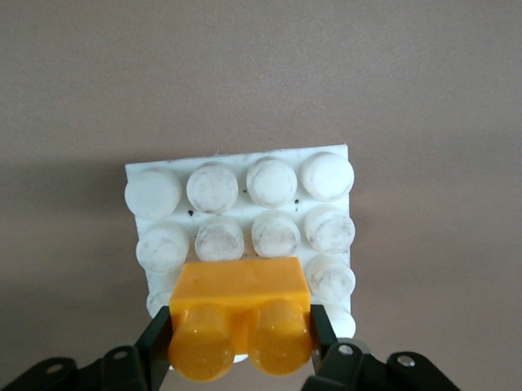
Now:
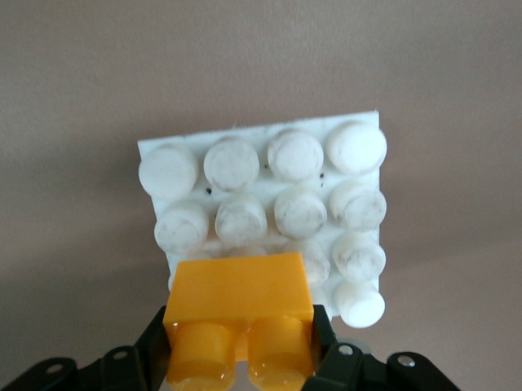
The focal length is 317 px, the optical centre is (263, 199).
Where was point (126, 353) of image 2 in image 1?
on the gripper
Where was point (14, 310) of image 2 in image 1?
out of view
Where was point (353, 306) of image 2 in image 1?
hidden
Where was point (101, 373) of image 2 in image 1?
on the gripper
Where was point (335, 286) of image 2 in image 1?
hidden
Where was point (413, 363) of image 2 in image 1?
on the gripper
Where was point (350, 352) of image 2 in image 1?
on the gripper
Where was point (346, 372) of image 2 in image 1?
on the gripper
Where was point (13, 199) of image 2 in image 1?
out of view
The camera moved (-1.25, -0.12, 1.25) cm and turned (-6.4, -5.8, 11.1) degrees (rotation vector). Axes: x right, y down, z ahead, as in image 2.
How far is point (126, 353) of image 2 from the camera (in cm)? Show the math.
In image 1: it moves with the camera, so can't triangulate
Depth by eye: about 11.2 cm
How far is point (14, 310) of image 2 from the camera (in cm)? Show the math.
In image 1: out of view, so can't triangulate
Depth by eye: about 19.2 cm
